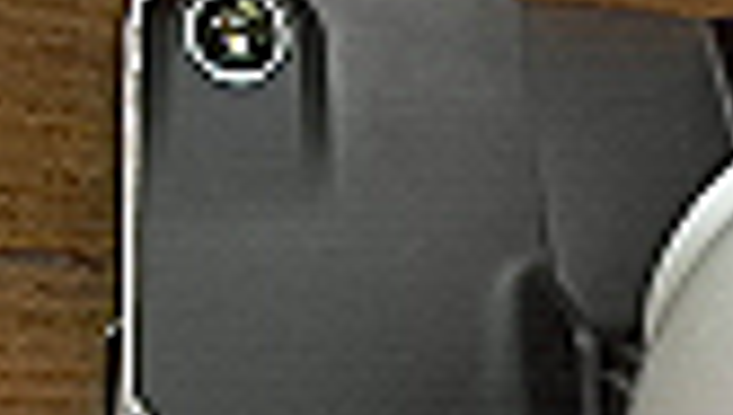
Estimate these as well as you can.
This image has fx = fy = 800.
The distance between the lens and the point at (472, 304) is 440 millimeters.
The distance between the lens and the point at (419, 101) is 474 millimeters.
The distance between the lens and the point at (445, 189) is 460 millimeters.
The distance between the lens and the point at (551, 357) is 418 millimeters.
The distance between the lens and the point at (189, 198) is 436 millimeters.
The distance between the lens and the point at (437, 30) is 489 millimeters.
